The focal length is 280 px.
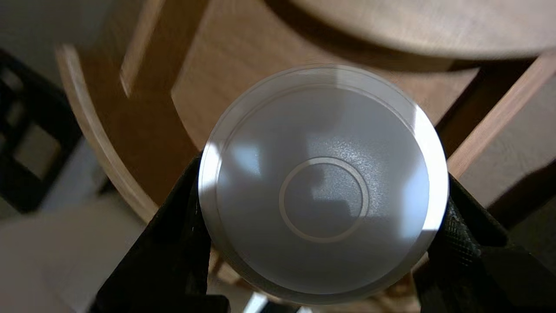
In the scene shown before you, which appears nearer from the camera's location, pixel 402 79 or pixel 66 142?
pixel 402 79

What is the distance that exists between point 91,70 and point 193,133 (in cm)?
11.8

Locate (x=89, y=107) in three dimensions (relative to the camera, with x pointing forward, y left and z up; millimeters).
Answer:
(234, 160, 44)

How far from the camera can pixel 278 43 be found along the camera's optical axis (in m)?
0.28

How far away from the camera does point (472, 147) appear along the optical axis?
0.633 ft

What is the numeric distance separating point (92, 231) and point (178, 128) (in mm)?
140

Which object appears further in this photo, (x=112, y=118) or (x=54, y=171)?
(x=54, y=171)

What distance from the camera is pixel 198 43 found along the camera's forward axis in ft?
1.00

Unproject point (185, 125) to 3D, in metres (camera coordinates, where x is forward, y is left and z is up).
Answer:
(0.331, 0.110, 0.040)

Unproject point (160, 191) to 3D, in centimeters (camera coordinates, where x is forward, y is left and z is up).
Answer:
(25.0, 10.7, -2.8)

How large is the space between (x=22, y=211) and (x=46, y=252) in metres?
0.29

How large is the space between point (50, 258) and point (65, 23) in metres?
0.30

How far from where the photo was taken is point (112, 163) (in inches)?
9.33

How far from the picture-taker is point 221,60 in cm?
30.4

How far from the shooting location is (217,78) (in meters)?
0.31

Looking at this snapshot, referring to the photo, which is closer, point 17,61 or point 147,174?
point 147,174

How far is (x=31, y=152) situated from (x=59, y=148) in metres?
0.05

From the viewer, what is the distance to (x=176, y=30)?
27.5 cm

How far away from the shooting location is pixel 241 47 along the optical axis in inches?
11.61

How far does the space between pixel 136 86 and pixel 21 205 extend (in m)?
0.28

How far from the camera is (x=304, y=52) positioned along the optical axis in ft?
0.92
